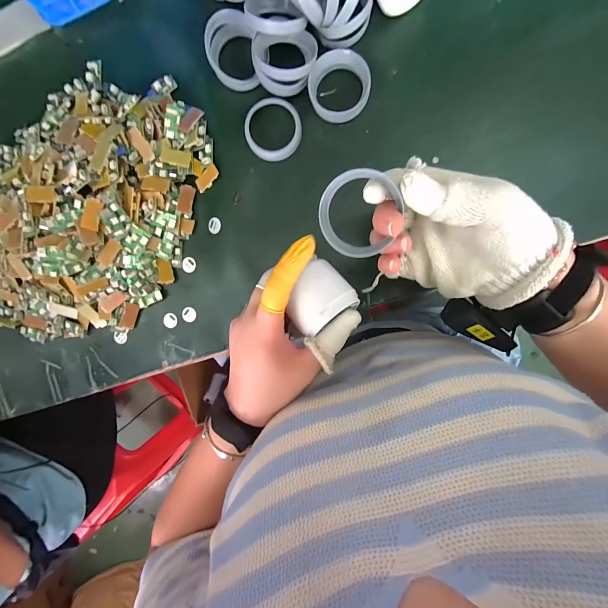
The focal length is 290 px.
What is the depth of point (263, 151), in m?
0.300
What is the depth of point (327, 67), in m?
0.280
